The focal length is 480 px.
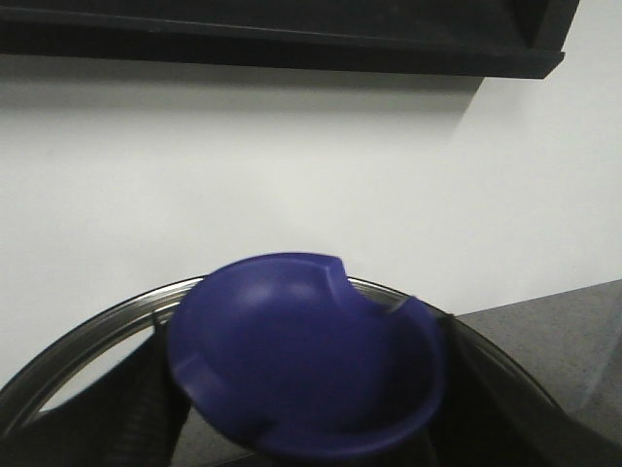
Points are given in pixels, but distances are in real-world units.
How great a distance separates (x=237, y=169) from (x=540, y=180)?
35.8cm

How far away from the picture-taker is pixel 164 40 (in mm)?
261

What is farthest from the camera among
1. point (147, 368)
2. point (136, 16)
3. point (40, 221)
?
point (40, 221)

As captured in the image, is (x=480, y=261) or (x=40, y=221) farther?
(x=480, y=261)

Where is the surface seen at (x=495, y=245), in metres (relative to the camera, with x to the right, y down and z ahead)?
(0.215, 0.037, 0.564)

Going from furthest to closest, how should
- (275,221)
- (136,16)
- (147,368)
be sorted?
(275,221)
(136,16)
(147,368)

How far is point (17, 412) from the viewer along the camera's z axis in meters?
0.147

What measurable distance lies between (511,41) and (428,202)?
0.563 feet

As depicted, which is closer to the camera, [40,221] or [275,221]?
[40,221]

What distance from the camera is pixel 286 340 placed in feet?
0.370

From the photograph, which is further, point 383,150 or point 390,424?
point 383,150

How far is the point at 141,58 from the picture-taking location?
10.44 inches

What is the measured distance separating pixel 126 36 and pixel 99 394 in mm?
221

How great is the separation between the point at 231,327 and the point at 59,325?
326 mm

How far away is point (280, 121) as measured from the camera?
0.386 metres

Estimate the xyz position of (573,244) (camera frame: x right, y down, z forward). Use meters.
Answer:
(0.341, 0.039, 0.629)

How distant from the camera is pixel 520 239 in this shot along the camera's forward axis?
579 millimetres

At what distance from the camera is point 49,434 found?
0.067m

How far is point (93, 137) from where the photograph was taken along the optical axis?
0.331 m

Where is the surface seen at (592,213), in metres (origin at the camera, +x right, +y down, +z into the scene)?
(0.357, -0.001, 0.616)

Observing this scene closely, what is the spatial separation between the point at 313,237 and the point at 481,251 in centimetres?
22.5

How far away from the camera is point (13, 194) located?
0.325m

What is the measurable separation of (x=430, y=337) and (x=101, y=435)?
0.217 ft
